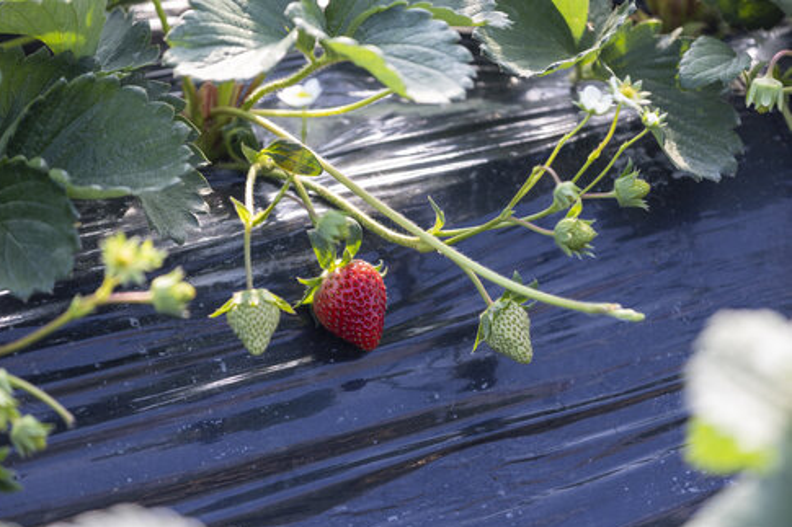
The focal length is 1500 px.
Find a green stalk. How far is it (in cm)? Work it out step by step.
Location: (443, 245)
Edges: (221, 108), (636, 320)
Span in the image = √((636 − 221)² + (320 − 108)²) = 466 px
True span ≈ 19.5 cm
Distance = focal length × true span / span in the image = 1500 × 19.5 / 466 = 62.8 cm
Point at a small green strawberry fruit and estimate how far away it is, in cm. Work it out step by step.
Location: (253, 317)
Edges: (234, 330), (281, 299)
Span in the image = √((281 − 234)² + (330 − 299)²) = 56 px
True span ≈ 2.3 cm
Distance = focal length × true span / span in the image = 1500 × 2.3 / 56 = 61.6 cm
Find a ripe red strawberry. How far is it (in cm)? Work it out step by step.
Location: (353, 304)
Edges: (343, 266), (364, 349)
Span in the image = √((364 − 343)² + (349 − 266)²) = 86 px
True span ≈ 3.7 cm
Distance = focal length × true span / span in the image = 1500 × 3.7 / 86 = 64.5 cm
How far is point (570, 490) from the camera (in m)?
0.633
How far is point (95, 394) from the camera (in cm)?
62.3
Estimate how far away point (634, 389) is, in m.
0.671
